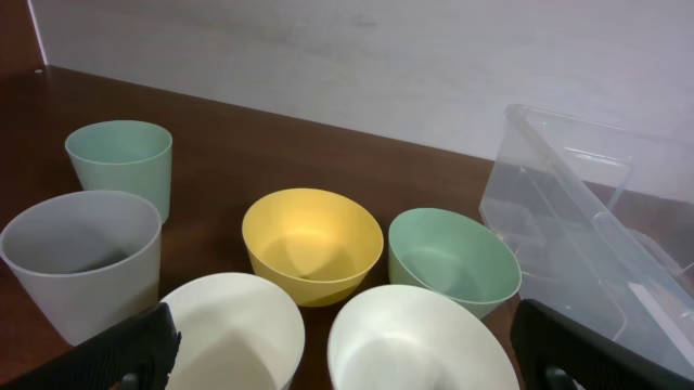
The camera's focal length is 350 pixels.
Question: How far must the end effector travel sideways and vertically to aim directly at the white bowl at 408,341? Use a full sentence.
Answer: Aiming the tool tip at the white bowl at 408,341 without moving forward requires 0.047 m right and 0.148 m down.

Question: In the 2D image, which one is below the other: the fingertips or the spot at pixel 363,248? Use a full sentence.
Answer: In the 2D image, the fingertips are below the spot at pixel 363,248.

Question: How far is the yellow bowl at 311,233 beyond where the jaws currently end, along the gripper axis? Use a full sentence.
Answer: Looking down the gripper's axis, the fingertips are behind the yellow bowl at 311,233 by 0.235 m.

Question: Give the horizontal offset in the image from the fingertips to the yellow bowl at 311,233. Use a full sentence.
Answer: Compared with the fingertips, the yellow bowl at 311,233 sits off to the side by 0.037 m left.

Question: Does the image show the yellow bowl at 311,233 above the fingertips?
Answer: Yes.

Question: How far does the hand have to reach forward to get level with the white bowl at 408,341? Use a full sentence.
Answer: Along the tool axis, the white bowl at 408,341 sits beyond the tool tip by 0.123 m.

